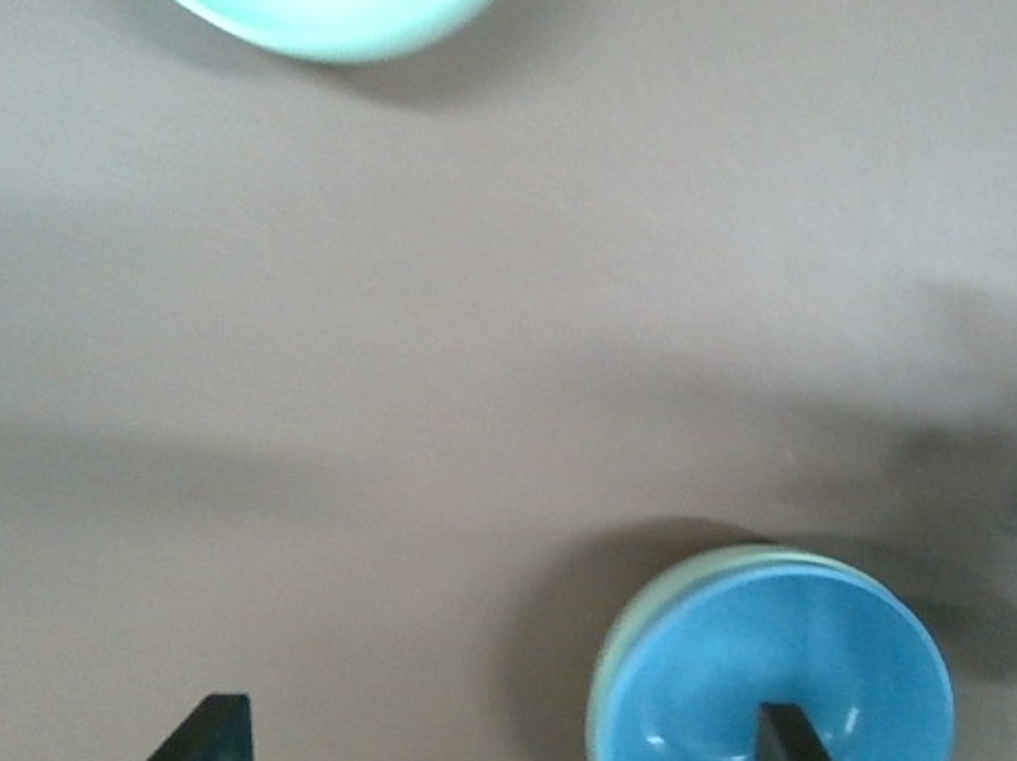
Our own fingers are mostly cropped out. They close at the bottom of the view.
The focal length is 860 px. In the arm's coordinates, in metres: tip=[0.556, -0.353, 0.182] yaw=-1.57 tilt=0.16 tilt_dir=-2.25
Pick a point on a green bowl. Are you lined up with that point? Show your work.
Green bowl: pixel (618, 649)
Where the gripper would land: (475, 494)
Offset right in the image ≈ 0.050 m
Offset up in the image ≈ -0.051 m
Image right, in the arm's axes = (cos(yaw), sin(yaw)) = (cos(-1.57), sin(-1.57)) = (0.001, -1.000)
Image up, in the arm's axes = (-sin(yaw), cos(yaw)) = (1.000, 0.001)
Move = offset right * image right + offset up * image up = 0.050 * (0.001, -1.000) + (-0.051) * (1.000, 0.001) = (-0.051, -0.050) m
Goal = tip + move = (0.556, -0.353) + (-0.051, -0.050) = (0.505, -0.403) m
Distance to move = sqrt((-0.051)^2 + (-0.050)^2) = 0.071 m
Lined up (within 0.02 m)? 0.071 >= 0.02, so no
